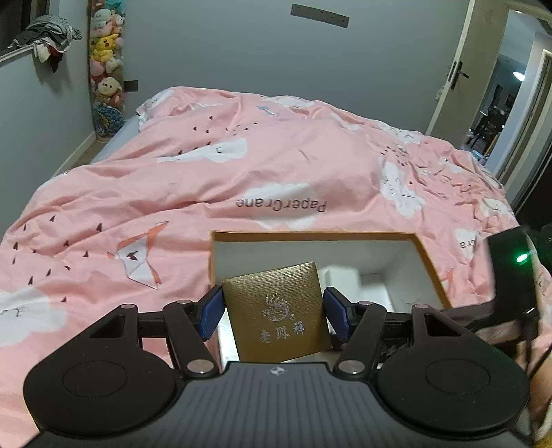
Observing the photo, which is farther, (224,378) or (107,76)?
(107,76)

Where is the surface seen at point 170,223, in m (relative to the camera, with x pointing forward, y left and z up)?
(0.392, 0.172, 0.010)

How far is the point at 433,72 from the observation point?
1489 millimetres

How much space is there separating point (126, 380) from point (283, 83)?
1990 mm

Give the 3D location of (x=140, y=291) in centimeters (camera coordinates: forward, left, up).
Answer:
(30.6, 18.4, -8.3)

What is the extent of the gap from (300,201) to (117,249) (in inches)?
13.31

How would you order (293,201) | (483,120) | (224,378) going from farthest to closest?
(483,120)
(293,201)
(224,378)

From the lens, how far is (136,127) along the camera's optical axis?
767 mm

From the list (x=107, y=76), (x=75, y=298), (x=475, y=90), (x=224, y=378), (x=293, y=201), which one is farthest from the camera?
(x=475, y=90)

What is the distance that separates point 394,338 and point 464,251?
599mm

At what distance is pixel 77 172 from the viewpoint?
39.3 centimetres

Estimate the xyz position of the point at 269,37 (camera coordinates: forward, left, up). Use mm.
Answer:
(1443, 49, 1362)

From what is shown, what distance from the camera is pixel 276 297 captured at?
0.450ft

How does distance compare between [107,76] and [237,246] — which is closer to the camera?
[237,246]

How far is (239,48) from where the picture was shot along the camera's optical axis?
4.845ft

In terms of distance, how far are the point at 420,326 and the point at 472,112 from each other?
2659 mm

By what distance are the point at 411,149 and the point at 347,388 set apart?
1.09m

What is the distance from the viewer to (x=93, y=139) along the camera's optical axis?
155.9 centimetres

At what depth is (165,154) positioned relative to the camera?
1.772 ft

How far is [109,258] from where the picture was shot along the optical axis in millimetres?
326

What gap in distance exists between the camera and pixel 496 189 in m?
0.82

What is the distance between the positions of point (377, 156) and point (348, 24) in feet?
5.17

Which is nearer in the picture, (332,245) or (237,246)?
(237,246)
